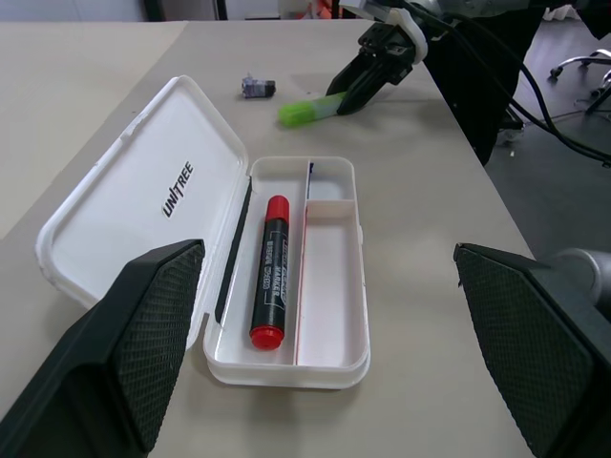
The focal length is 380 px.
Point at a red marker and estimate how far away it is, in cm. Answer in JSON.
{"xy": [265, 328], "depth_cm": 19.1}
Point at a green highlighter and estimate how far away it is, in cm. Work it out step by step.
Pixel: (293, 114)
Endpoints: (279, 118), (340, 103)
Apparent size = √((340 - 279)² + (118 - 103)²) = 63 px
Actual size ≈ 6.4 cm
Distance = focal length · actual size / apparent size = 380 · 6.4 / 63 = 38.6 cm
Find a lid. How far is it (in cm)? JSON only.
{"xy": [168, 185], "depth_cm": 20.4}
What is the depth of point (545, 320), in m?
0.066
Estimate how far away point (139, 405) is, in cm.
6.5
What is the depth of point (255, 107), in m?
0.399
